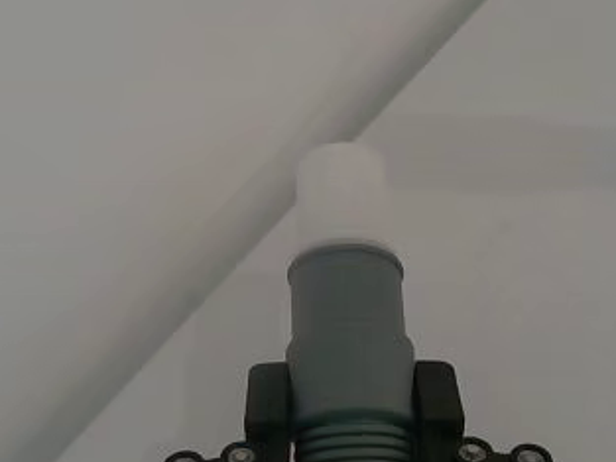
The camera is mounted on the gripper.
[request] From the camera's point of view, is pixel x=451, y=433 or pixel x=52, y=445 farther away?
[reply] pixel x=52, y=445
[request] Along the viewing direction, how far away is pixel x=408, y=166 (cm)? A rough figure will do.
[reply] 24 cm
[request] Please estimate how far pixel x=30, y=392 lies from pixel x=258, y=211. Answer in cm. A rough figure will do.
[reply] 9 cm
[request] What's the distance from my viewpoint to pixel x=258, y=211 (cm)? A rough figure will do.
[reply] 25 cm
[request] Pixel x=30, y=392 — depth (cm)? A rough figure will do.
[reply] 22 cm
